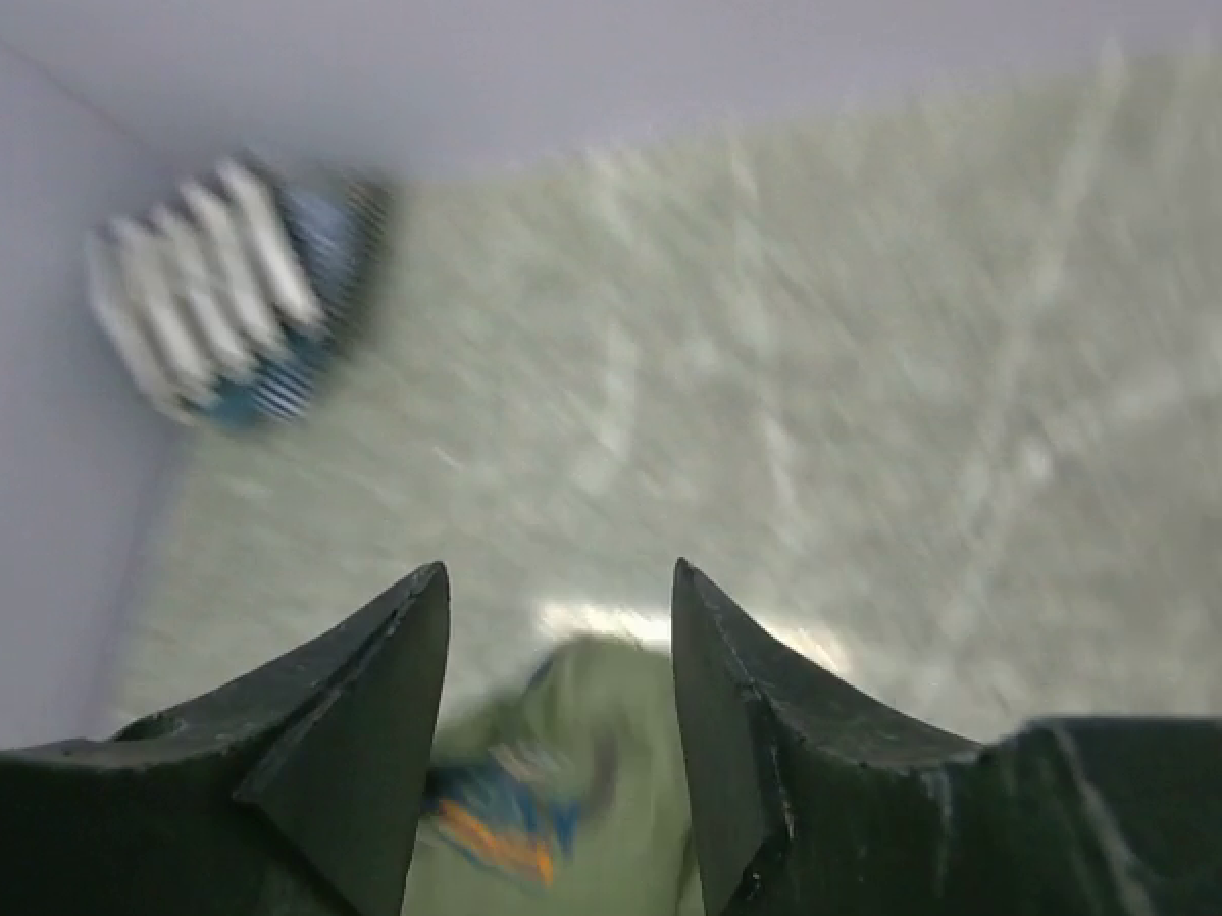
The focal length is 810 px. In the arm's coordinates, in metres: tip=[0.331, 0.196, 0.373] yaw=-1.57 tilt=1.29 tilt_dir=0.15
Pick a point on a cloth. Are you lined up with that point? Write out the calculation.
Cloth: pixel (553, 868)
Spot straight below the gripper: (880, 728)
Offset right in the picture ≈ -0.198 m
Offset up in the picture ≈ -0.076 m
Picture right, in the arm's axes = (cos(yaw), sin(yaw)) = (cos(-1.57), sin(-1.57)) = (0.001, -1.000)
Picture up, in the arm's axes = (-sin(yaw), cos(yaw)) = (1.000, 0.001)
Move = offset right × picture right + offset up × picture up = -0.198 × (0.001, -1.000) + (-0.076) × (1.000, 0.001) = (-0.076, 0.198) m
Goal = tip + move = (0.331, 0.196) + (-0.076, 0.198) = (0.255, 0.394) m
Distance to move = √((-0.076)² + 0.198²) = 0.212 m
Lined up (within 0.02 m)? 0.212 ≥ 0.02, so no
